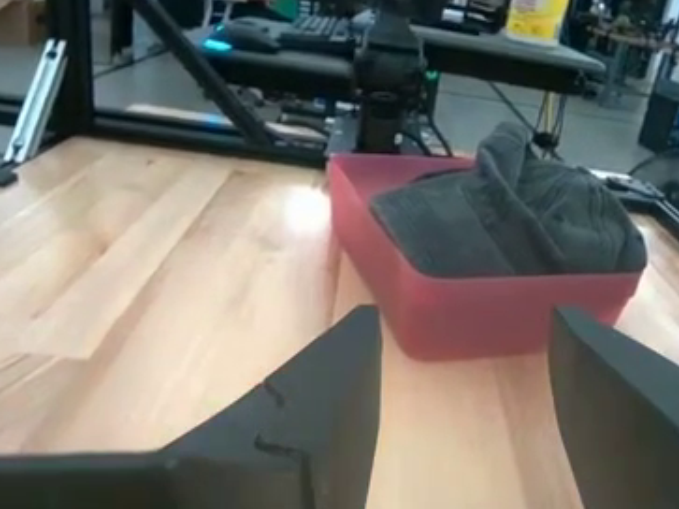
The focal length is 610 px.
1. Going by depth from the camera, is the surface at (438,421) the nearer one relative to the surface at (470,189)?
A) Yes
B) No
A
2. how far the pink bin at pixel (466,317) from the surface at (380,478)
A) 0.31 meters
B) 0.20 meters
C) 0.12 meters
C
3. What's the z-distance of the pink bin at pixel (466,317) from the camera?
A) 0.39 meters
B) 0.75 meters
A
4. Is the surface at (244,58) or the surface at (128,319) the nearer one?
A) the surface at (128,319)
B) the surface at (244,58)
A
